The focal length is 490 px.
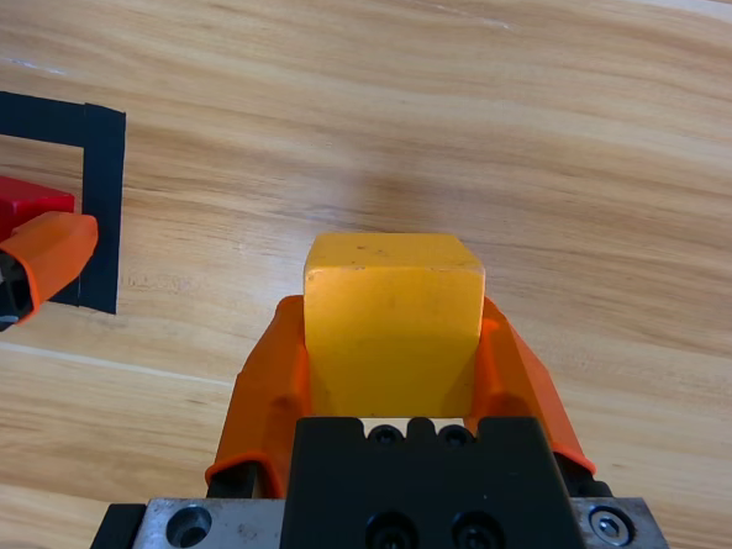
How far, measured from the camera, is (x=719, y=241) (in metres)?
0.233

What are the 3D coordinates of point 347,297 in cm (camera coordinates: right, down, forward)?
(-0.4, 0.5, 11.2)

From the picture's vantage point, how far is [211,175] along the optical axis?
0.235 metres

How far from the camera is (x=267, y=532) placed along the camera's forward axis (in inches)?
2.78

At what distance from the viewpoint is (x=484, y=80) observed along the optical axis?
22.0 cm

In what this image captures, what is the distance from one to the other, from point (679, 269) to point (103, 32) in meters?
0.296

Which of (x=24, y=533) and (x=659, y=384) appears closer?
(x=659, y=384)

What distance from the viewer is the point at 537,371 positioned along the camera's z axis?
0.353ft

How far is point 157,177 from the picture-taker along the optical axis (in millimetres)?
236

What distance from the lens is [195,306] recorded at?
25.1cm

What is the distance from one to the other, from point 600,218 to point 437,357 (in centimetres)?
15.7

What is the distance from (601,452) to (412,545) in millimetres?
245

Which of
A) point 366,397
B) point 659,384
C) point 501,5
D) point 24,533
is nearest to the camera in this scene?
point 366,397

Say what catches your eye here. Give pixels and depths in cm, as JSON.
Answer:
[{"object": "yellow cube", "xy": [393, 306], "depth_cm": 11.2}]

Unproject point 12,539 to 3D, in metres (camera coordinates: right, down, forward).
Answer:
(-0.217, 0.163, 0.290)

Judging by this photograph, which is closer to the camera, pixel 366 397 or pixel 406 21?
pixel 366 397

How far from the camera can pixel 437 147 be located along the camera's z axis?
22.8 centimetres

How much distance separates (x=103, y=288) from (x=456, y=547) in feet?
0.795
